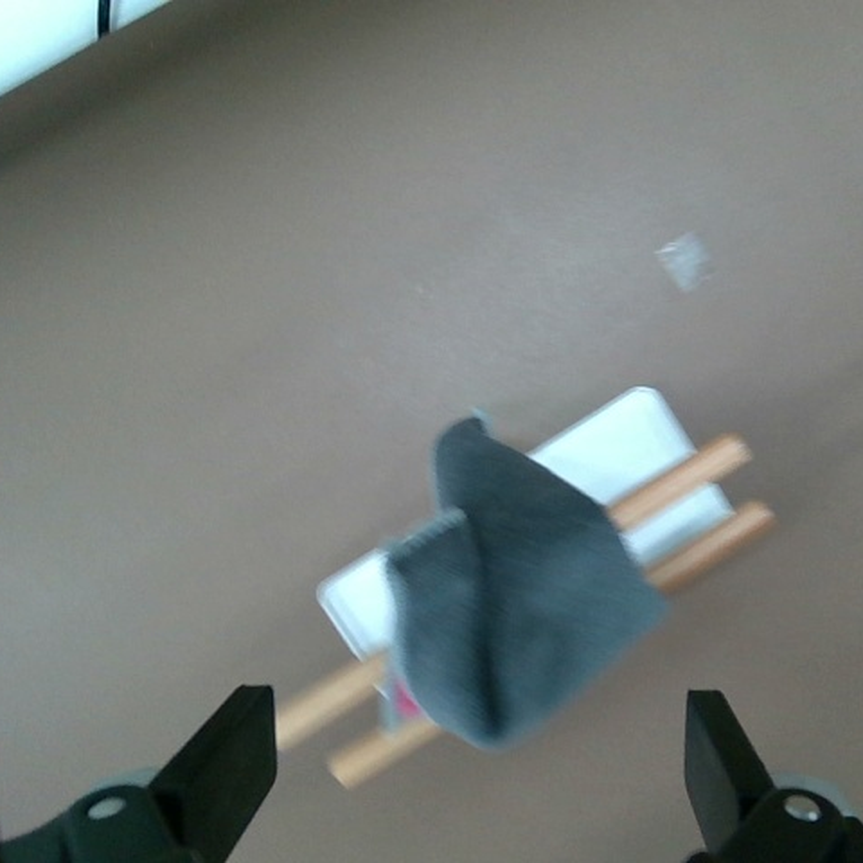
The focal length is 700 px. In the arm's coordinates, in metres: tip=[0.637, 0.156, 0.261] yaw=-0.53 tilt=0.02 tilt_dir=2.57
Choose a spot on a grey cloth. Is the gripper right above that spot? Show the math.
Grey cloth: at (524, 594)
Spot straight below the gripper: (506, 568)
Offset right in the image: about 0.007 m
Offset up in the image: about -0.011 m
Image right, in the arm's axes = (cos(yaw), sin(yaw)) = (cos(-0.53), sin(-0.53)) = (0.863, -0.506)
Image up, in the arm's axes = (-sin(yaw), cos(yaw)) = (0.506, 0.863)
Move = offset right * image right + offset up * image up = 0.007 * (0.863, -0.506) + (-0.011) * (0.506, 0.863) = (0.000, -0.013) m
New position = tip + move = (0.637, 0.156) + (0.000, -0.013) = (0.637, 0.143) m
Distance to move = sqrt(0.000^2 + (-0.013)^2) = 0.013 m
Lined up (within 0.02 m)? 0.013 < 0.02, so yes
